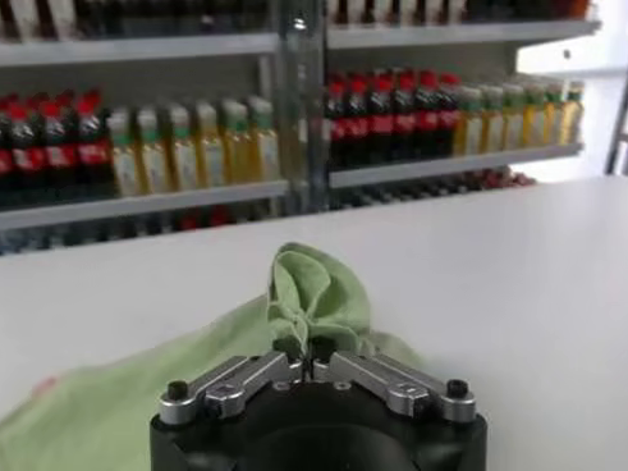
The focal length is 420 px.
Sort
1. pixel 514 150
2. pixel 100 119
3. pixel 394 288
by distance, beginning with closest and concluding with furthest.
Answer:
pixel 394 288 < pixel 100 119 < pixel 514 150

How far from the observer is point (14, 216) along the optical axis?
93.7 cm

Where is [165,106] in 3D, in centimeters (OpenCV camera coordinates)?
(-40.0, -34.5, 110.8)

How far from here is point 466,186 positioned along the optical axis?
1528 millimetres

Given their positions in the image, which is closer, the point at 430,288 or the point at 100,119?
the point at 430,288

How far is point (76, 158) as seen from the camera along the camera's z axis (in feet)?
3.164

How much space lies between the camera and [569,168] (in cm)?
212.4

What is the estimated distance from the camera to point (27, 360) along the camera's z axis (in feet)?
1.150

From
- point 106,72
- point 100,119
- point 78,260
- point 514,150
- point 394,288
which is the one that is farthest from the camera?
point 514,150

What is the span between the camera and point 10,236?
45.49 inches

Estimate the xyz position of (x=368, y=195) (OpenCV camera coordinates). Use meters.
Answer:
(0.180, -0.134, 1.434)

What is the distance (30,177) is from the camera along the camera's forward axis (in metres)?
0.943

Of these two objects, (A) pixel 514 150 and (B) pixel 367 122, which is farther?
(A) pixel 514 150

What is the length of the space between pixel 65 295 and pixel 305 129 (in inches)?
27.65

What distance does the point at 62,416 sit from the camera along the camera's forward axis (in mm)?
272

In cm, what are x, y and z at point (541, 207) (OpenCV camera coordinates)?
(35.7, -4.3, 69.5)

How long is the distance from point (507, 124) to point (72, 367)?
4.397 feet

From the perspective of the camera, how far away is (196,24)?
0.998m

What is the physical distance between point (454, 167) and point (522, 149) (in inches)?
9.66

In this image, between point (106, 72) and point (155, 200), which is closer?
point (155, 200)

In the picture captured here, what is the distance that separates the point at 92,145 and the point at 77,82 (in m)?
0.349

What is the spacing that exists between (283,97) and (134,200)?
0.452 m

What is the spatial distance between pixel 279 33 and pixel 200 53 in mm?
196
